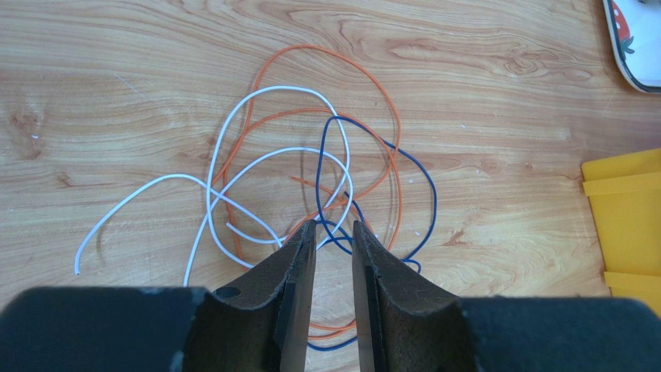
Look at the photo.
**Distance the end effector must still advance to draw level with the yellow bin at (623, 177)? Give it in cm. Round it. Return JSON.**
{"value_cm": 12}

**From the jaws, how far left or right is the yellow bin? Give it in cm. Round it. Return JSON. Positive means right.**
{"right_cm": 26}

